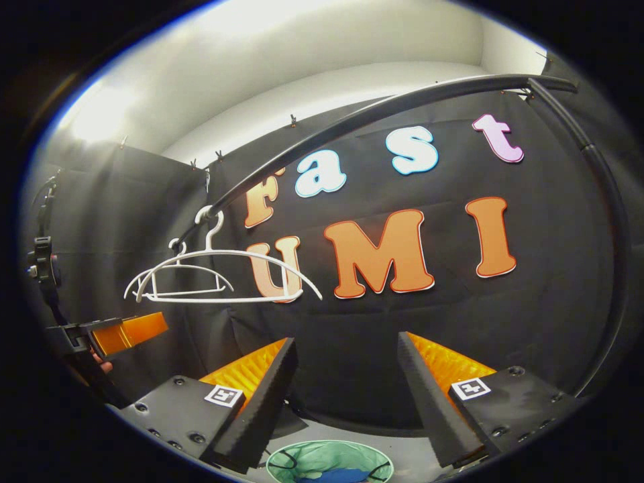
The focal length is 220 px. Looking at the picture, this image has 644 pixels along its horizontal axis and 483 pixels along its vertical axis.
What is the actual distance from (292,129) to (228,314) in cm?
134.3

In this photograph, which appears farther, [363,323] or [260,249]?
[260,249]

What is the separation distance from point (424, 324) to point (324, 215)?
637 millimetres

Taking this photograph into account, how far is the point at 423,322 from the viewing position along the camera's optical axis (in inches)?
25.60

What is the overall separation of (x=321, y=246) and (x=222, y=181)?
100.5 cm

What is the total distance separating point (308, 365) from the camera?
0.833 metres

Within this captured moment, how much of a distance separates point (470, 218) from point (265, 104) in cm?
203.4

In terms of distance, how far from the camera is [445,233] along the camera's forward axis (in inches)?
26.23

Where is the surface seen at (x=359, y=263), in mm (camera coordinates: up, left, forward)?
(-96, -140, 794)

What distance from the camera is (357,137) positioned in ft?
3.073

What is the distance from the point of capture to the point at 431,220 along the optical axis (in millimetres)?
698

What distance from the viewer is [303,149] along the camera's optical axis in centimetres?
22.1

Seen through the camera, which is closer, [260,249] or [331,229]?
[331,229]

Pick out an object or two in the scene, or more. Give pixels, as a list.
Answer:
- rail (379, 111)
- clothes (339, 475)
- hamper (285, 463)

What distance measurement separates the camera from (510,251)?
0.539 metres

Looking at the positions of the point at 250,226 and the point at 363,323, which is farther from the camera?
the point at 250,226

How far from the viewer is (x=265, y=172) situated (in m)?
0.270

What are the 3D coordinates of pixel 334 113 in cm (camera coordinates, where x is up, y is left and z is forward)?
(87.5, -5.6, 108.1)
